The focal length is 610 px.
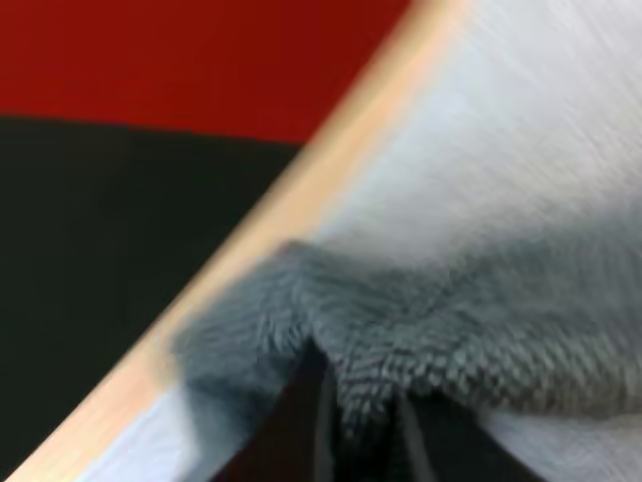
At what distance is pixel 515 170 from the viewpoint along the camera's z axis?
25.5 centimetres

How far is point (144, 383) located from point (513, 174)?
0.20 metres

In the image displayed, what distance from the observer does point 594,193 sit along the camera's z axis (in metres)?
0.23

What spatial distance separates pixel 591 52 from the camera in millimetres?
244

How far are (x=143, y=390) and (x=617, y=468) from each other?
21.6 centimetres

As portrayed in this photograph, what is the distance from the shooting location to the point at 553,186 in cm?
24.3

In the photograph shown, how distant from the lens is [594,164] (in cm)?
23.6

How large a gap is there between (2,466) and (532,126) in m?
0.35

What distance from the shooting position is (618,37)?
0.24 m

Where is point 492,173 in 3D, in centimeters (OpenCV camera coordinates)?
(7.0, -3.3, 26.0)

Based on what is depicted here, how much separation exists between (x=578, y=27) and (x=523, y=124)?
0.04 metres

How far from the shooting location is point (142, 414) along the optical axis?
305 mm

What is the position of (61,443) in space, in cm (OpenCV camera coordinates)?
(-14.6, 10.6, 33.9)

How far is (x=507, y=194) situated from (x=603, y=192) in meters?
0.04

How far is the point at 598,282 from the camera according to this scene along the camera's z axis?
0.23 meters

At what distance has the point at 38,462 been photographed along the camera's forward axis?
13.61 inches

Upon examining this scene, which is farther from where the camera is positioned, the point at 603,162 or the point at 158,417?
the point at 158,417

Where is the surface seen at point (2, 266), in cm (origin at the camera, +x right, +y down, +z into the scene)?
(-23.1, 1.1, 43.7)

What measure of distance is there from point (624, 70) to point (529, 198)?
2.31 inches
